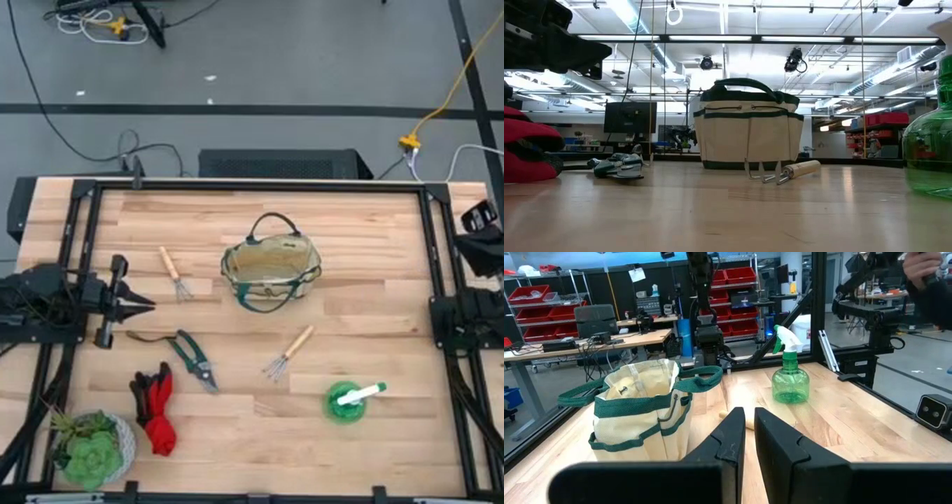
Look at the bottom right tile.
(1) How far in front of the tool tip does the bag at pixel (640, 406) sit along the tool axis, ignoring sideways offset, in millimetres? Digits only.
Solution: 134
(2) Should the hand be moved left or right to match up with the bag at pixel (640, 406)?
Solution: left
